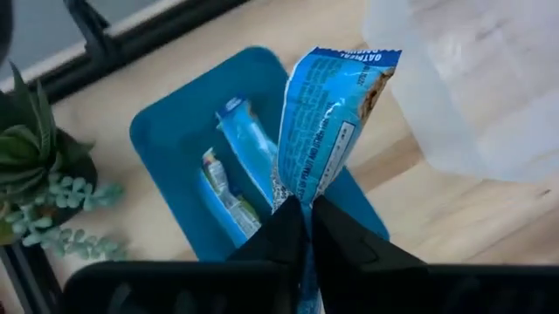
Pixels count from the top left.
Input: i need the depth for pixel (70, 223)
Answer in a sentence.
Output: It's about 267 mm away.
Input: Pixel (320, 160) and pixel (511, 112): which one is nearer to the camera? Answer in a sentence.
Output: Pixel (320, 160) sits closer.
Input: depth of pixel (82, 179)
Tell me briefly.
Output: Roughly 213 mm.
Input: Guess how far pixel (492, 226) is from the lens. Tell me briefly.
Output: Approximately 266 mm.
